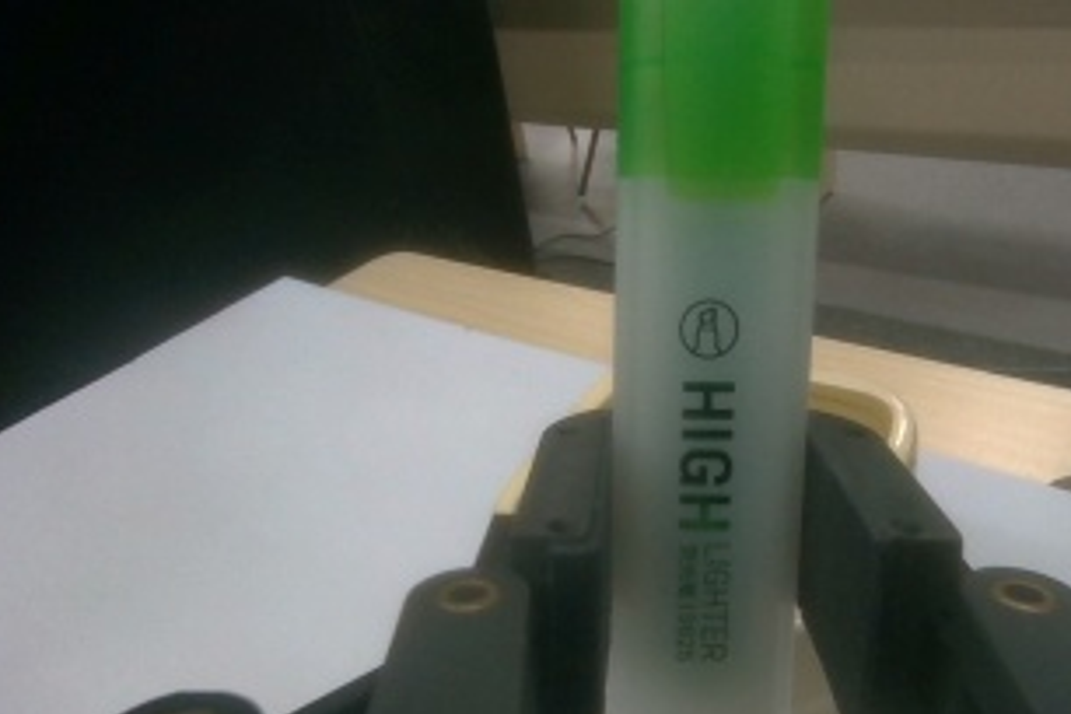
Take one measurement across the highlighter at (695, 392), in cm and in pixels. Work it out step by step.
Actual span ~ 2.2 cm
Edges: (613, 391), (802, 394)
Apparent span = sqrt((802 - 613)**2 + (394 - 391)**2) = 189 px
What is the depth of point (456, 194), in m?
1.237
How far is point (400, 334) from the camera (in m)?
0.472
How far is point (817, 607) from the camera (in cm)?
8.7
